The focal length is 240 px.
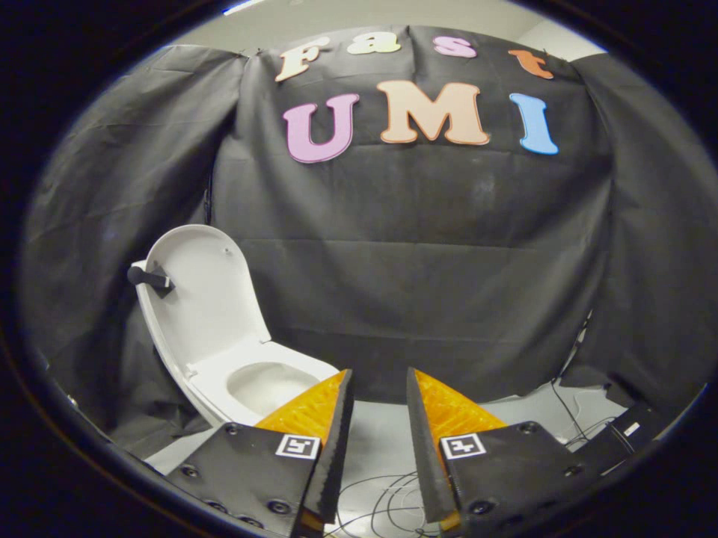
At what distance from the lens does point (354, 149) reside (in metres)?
0.696

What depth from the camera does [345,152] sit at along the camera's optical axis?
2.322ft

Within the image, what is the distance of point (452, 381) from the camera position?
773 mm

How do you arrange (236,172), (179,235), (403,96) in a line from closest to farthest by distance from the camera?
(179,235)
(403,96)
(236,172)

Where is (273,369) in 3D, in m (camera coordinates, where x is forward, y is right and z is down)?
(0.577, -0.237, 0.302)

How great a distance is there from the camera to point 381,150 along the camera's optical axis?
674 mm

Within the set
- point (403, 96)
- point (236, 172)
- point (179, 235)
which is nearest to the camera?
point (179, 235)

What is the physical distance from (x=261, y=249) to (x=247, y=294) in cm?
23.2

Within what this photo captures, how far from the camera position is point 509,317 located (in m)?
0.690

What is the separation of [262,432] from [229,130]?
1.169m

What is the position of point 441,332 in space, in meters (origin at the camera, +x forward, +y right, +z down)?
(0.759, 0.273, 0.242)

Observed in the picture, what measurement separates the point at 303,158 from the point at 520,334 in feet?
3.362

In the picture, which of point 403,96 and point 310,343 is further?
point 310,343

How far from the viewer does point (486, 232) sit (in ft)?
2.186

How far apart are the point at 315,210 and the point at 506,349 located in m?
0.861

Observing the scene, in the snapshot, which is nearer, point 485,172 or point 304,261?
point 485,172

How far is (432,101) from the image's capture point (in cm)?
57.7

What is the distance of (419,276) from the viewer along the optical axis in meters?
0.746

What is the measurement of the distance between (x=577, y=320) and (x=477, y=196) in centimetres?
65.7

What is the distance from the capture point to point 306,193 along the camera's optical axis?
0.784 m

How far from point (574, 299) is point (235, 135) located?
4.945ft

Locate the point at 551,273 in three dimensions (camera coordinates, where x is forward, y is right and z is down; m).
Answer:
(0.628, 0.632, 0.011)

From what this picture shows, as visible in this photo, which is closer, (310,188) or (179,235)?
(179,235)
